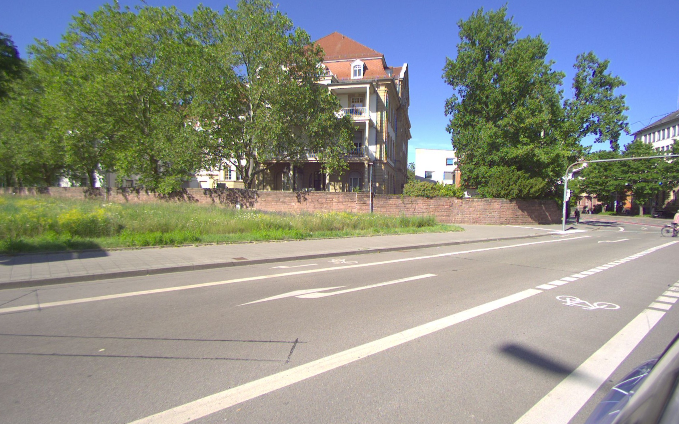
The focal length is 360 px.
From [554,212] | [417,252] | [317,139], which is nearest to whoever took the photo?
[417,252]

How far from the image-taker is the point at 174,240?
442 inches

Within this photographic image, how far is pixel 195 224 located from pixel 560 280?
38.3 ft

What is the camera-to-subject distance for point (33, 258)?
8392mm

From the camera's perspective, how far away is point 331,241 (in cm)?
1406

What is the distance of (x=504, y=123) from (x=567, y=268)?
86.0 feet

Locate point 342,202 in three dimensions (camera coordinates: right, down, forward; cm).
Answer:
(26, -74, 3036)

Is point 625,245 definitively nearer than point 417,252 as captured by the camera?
No

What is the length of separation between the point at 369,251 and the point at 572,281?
6184 millimetres

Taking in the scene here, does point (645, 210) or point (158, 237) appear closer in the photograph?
point (158, 237)

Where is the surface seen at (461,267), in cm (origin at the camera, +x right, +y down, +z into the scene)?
(322, 141, 955)

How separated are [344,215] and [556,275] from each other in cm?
1262

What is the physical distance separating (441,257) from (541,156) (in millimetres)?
25093

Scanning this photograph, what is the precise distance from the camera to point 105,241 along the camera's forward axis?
33.8 ft

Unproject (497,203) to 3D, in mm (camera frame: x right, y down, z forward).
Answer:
(13879, -703, 31736)

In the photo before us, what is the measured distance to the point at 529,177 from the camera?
31731 millimetres

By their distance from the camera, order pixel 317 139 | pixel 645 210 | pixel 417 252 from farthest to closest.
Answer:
pixel 645 210
pixel 317 139
pixel 417 252

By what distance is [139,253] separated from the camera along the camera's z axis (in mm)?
9616

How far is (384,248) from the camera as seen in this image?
1313 centimetres

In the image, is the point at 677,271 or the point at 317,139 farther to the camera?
the point at 317,139

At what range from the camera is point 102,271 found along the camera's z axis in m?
7.50

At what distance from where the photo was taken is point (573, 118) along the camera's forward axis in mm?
31834

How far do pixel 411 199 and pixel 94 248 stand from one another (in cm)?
2402
